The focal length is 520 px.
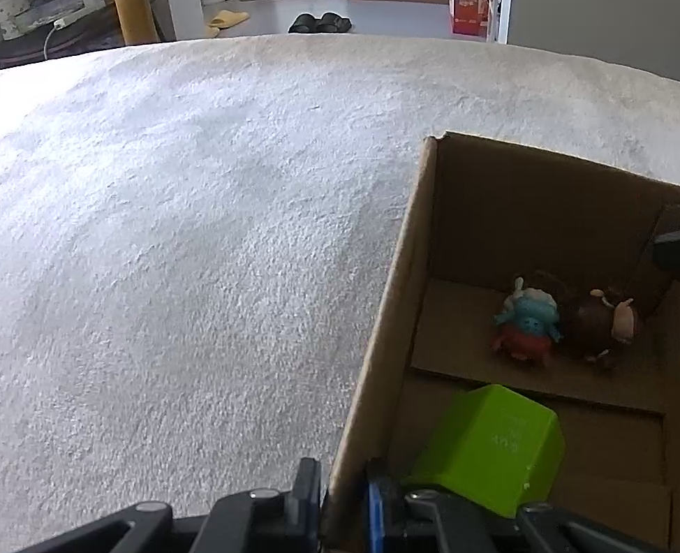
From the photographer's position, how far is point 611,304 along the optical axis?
0.741 feet

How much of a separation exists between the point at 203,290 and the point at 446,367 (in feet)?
0.48

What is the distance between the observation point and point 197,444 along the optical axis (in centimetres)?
22.4

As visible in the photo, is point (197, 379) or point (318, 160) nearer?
point (197, 379)

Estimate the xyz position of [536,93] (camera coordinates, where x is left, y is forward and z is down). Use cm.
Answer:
(-20.7, 50.5, -20.2)

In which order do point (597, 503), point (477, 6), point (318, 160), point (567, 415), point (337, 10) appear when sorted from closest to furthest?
1. point (597, 503)
2. point (567, 415)
3. point (318, 160)
4. point (477, 6)
5. point (337, 10)

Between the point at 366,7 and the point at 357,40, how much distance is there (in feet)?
6.12

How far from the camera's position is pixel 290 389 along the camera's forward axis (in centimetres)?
24.2

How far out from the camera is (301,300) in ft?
0.93

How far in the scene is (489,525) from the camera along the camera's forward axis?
84 millimetres

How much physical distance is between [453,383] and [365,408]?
10.5 centimetres

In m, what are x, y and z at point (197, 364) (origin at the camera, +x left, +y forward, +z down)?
(0.073, 0.258, 0.044)

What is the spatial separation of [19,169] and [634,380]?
560 mm

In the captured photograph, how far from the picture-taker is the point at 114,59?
2.245 feet

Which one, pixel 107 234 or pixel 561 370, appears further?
pixel 107 234

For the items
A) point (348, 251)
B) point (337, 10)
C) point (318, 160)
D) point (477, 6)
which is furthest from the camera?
point (337, 10)

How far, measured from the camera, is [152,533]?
0.240 ft

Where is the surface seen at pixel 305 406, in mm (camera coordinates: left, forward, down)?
(16, 235, 60)

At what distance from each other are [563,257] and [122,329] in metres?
0.24

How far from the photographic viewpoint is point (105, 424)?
0.23m

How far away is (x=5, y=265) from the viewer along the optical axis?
34.1cm

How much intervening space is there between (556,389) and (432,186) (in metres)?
0.11
